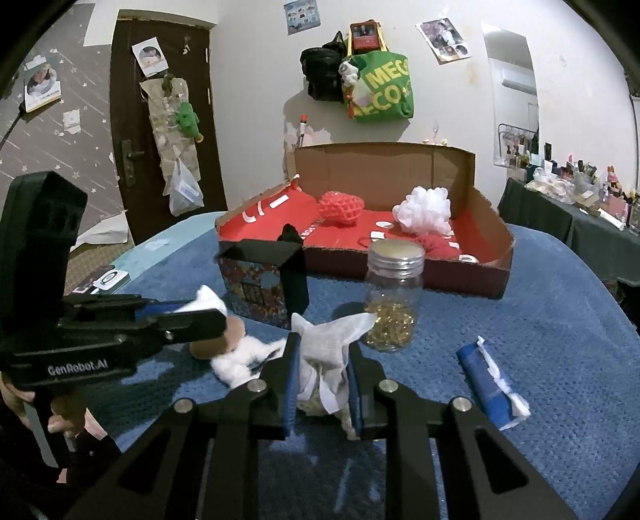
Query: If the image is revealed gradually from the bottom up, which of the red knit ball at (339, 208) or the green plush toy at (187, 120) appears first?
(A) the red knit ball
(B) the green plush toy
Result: A
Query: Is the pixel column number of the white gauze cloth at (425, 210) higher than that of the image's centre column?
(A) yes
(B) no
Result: A
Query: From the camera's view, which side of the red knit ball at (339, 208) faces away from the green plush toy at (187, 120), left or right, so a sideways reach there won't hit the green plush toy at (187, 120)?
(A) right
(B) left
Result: A
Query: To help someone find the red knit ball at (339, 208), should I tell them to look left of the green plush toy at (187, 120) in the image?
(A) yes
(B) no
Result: B
